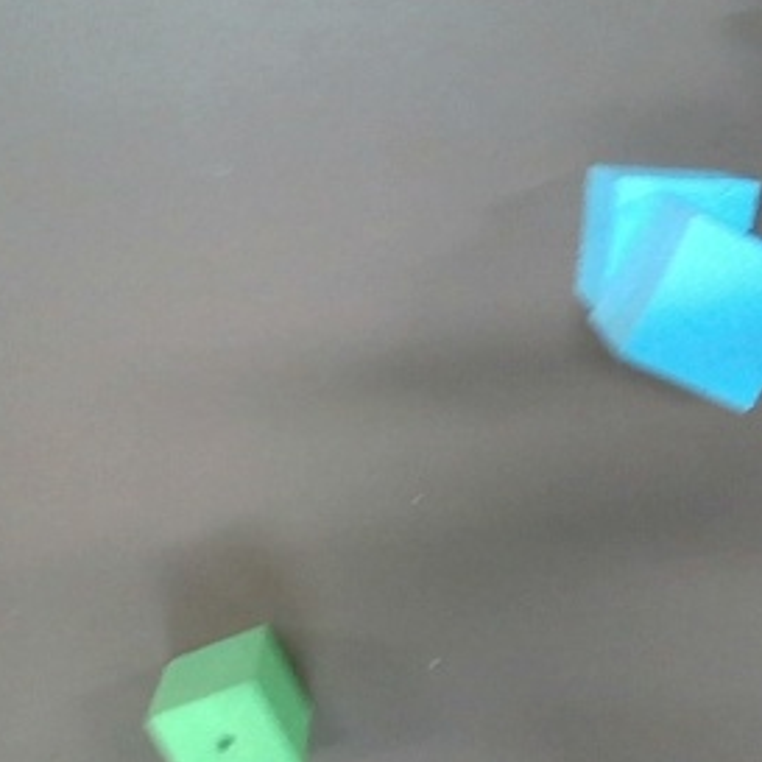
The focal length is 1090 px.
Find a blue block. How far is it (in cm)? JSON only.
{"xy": [707, 302], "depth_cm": 40.8}
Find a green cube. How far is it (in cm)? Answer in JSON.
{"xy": [230, 713], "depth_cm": 54.6}
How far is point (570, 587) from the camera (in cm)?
58.8
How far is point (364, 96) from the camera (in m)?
0.49
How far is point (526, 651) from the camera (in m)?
0.60
